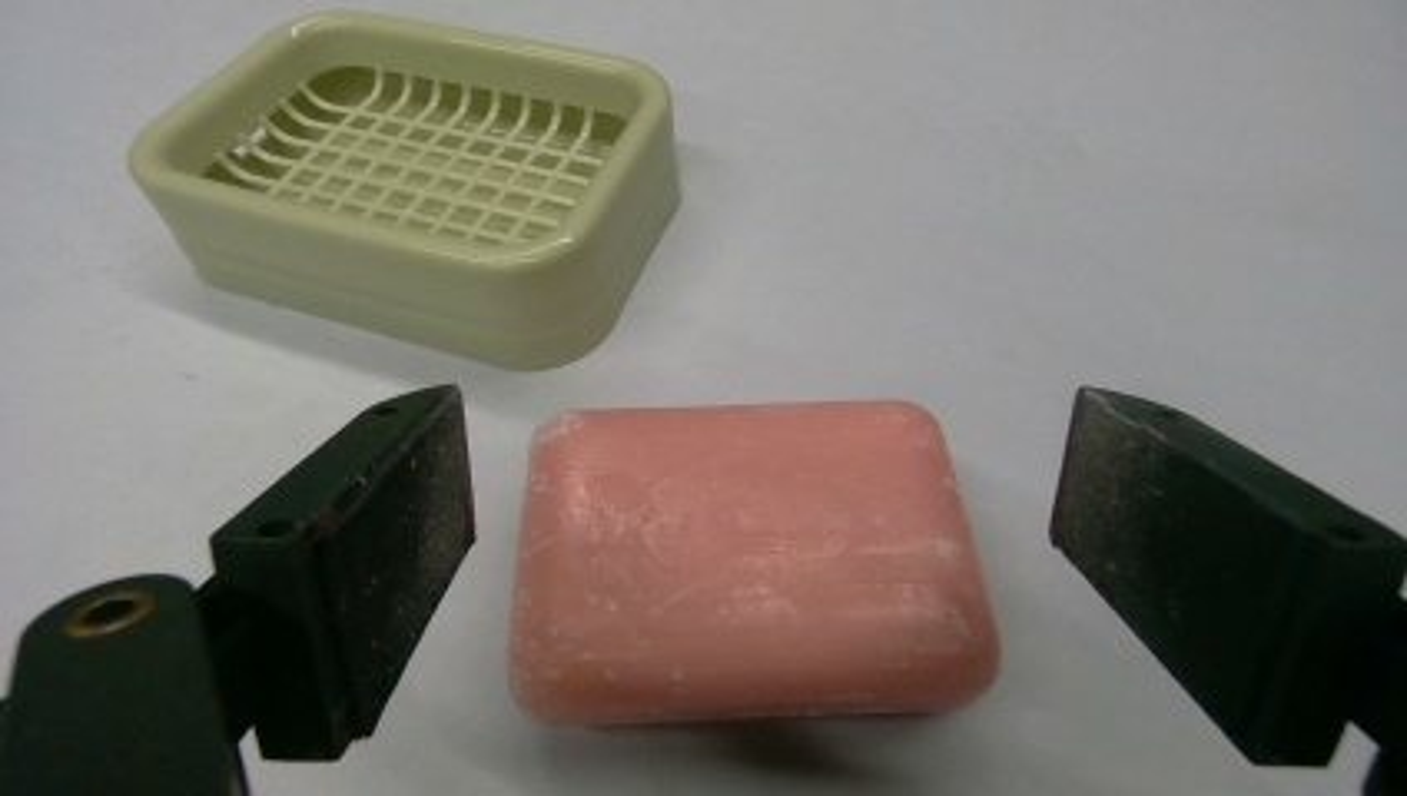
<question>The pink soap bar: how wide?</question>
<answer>5.0 centimeters</answer>
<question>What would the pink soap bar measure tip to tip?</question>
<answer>7.3 centimeters</answer>
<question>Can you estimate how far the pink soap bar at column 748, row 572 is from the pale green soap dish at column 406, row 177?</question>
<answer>14.5 centimeters</answer>
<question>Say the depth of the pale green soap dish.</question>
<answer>19.2 centimeters</answer>
